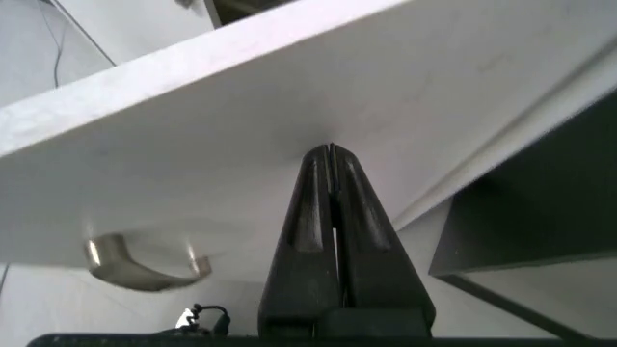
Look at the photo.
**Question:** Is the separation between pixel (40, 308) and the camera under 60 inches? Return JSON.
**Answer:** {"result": true}

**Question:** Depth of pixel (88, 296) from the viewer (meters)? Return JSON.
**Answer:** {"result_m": 0.917}

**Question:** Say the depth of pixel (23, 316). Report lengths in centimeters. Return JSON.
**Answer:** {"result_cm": 91.6}

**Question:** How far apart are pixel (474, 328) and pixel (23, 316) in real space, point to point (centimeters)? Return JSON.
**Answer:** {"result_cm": 124.8}

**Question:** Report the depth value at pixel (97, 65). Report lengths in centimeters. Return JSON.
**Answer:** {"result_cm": 116.2}

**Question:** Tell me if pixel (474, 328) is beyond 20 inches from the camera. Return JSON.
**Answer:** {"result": true}

